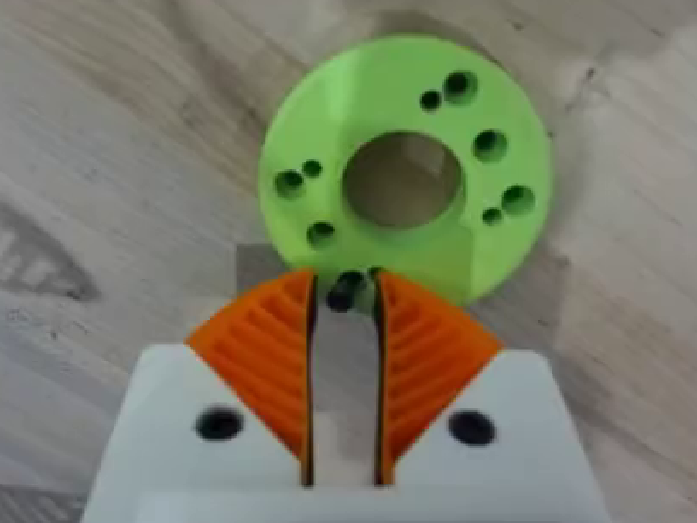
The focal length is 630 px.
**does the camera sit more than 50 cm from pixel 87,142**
No

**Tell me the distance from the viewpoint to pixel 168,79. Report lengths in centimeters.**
19.4 cm

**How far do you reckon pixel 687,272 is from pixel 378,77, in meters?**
0.126 m

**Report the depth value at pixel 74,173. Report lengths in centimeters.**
20.8 cm

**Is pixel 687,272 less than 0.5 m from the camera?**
Yes

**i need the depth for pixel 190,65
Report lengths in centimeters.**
19.2 cm

